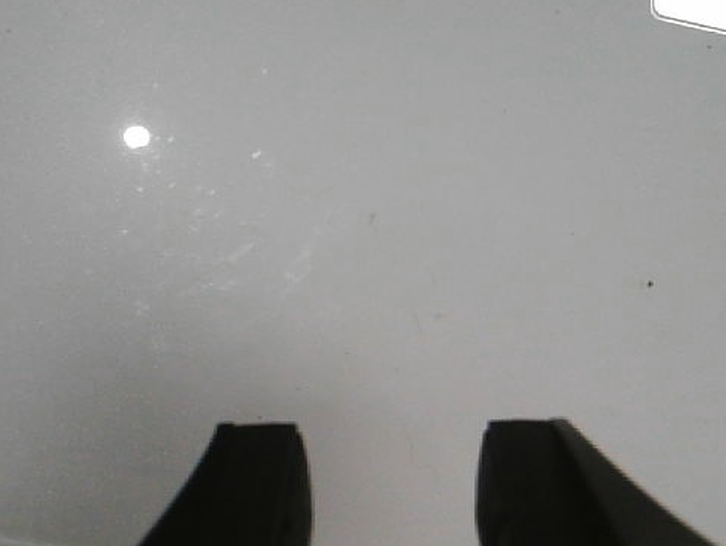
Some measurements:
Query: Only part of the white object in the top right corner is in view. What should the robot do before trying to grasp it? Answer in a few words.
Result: Move the camera to see it fully
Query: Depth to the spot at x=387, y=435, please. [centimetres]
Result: 34 cm.
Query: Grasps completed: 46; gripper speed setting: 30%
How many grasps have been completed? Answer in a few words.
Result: 46 grasps
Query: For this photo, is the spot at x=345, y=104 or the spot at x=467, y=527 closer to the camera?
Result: The spot at x=467, y=527.
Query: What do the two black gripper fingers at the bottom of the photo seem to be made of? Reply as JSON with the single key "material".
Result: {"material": "plastic or rubber"}
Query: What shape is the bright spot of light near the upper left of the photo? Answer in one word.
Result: Round
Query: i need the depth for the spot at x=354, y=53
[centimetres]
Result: 42 cm.
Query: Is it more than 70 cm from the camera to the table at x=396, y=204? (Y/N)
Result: N.
